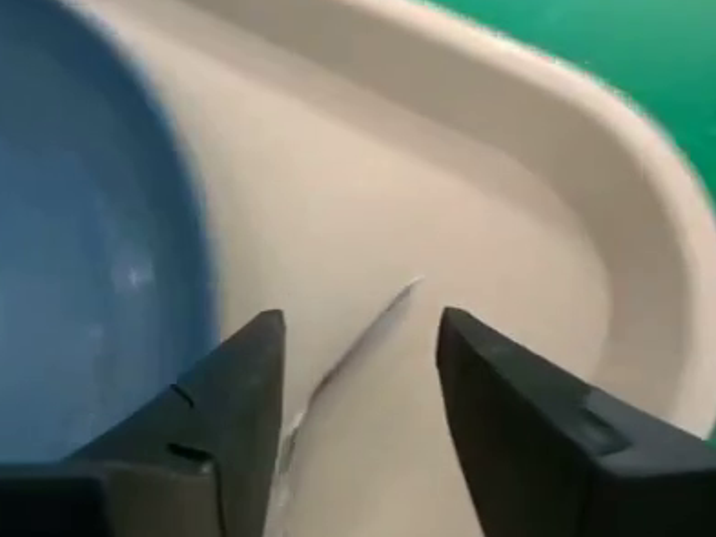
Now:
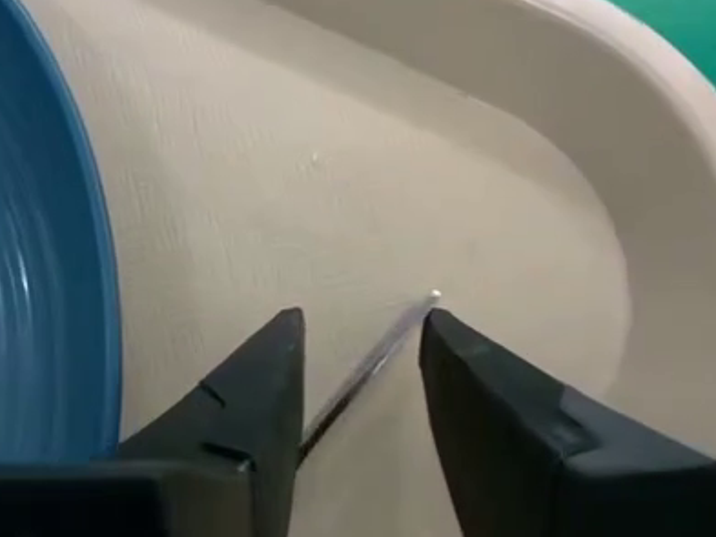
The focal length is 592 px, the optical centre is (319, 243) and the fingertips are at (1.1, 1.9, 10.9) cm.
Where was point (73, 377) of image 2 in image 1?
[180, 356]
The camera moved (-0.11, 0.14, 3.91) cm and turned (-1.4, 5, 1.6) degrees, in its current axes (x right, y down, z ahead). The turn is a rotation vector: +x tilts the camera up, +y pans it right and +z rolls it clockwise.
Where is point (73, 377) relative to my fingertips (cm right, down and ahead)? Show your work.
In image 1: (180, 356)
Lens distortion: small
Corrected for the turn = (180, 356) rotated by (1.4, -5, -1.6) degrees = (128, 348)
Shift in x = 128 - 73 = 55 px
Pixels from centre = 128 - 319 = -191 px
Depth = (focal length * move right - pixels from centre * move ahead) / shift = (592 * (-0.11) - (-191) * 3.91) / 55 = (-65.12 - (-746.81)) / 55 = 681.69 / 55 = 12.4 cm
Right of the camera = (x - centre x) * depth / focal length = (73 - 319) * 12.4 / 592 = -5.2 cm
Down from the camera = (y - centre y) * depth / focal length = (377 - 243) * 12.4 / 592 = 2.8 cm
Offset = (right, down, depth) - fingertips = (-5.2, 2.8, 12.4) - (1.1, 1.9, 10.9) = (-6.3, 0.9, 1.5) cm
Would closing now pinch that exact spot? no
